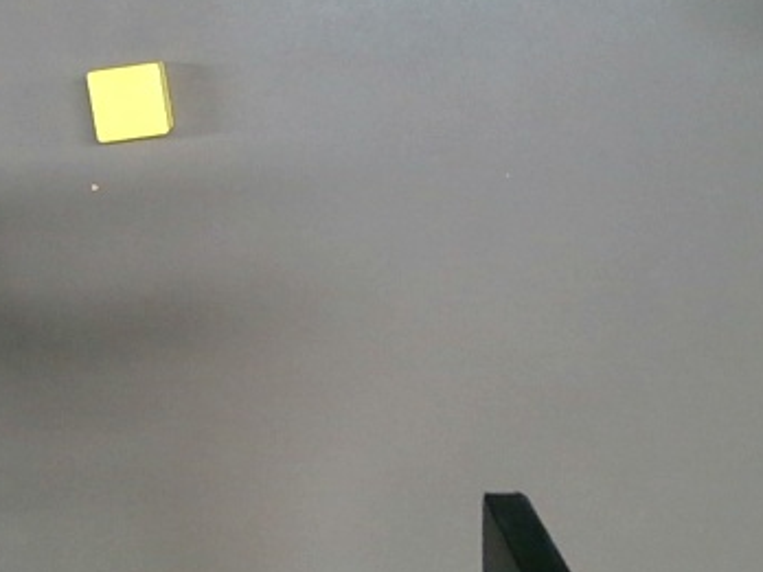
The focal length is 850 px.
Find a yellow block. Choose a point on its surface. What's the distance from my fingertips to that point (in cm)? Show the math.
Where the fingertips would meet: pixel (234, 511), depth ≈ 16.4 cm
Yellow block: pixel (132, 106), depth ≈ 58.1 cm
Ahead = object depth − fingertip depth = 58.1 − 16.4 = 41.7 cm
Right of the fingertips ≈ -9.7 cm
Down from the fingertips ≈ -12.6 cm
Distance = √(ahead² + right² + down²) = √(41.7² + (-9.7)² + (-12.6)²) = 44.6 cm
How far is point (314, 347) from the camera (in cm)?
66.8
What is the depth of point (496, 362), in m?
0.672
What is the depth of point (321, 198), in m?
0.647
